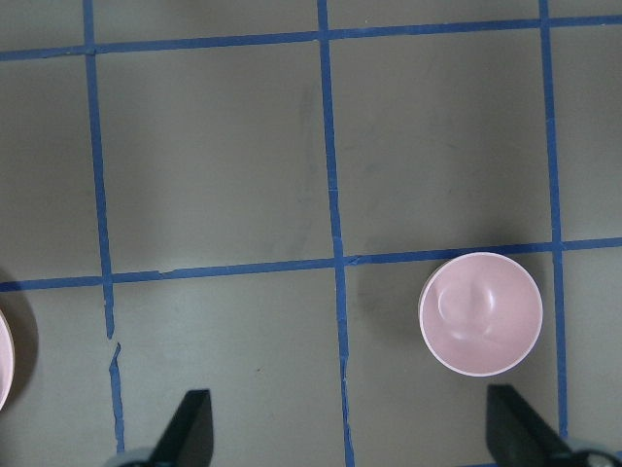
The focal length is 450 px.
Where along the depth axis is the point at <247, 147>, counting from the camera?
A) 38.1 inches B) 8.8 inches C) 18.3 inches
C) 18.3 inches
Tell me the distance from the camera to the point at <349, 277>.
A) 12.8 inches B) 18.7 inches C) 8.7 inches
B) 18.7 inches
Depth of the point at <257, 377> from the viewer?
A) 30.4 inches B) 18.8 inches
B) 18.8 inches
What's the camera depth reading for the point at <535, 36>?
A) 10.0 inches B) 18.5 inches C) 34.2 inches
B) 18.5 inches
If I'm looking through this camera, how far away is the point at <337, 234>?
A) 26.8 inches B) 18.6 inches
B) 18.6 inches
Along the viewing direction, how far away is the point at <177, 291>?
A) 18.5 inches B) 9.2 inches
A) 18.5 inches
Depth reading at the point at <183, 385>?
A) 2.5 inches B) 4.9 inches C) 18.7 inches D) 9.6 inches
C) 18.7 inches
